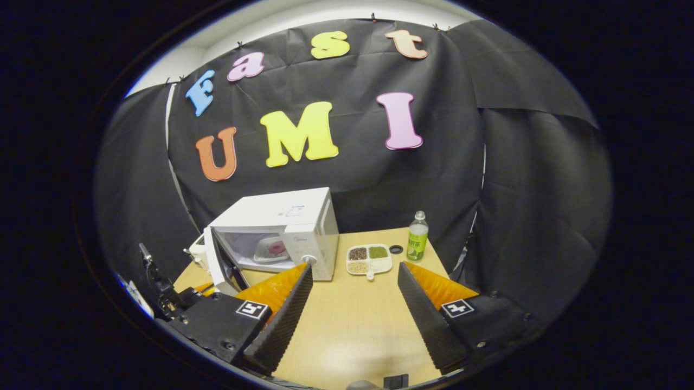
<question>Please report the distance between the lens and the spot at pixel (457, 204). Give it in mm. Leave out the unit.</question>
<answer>819</answer>
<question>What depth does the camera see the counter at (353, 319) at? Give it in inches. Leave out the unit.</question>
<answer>14.3</answer>
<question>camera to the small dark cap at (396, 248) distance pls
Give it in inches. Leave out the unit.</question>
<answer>25.1</answer>
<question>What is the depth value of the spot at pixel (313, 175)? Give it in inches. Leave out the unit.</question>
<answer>32.0</answer>
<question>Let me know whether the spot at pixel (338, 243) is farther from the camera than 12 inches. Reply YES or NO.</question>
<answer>YES</answer>
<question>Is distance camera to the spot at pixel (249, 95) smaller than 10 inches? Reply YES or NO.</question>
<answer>NO</answer>
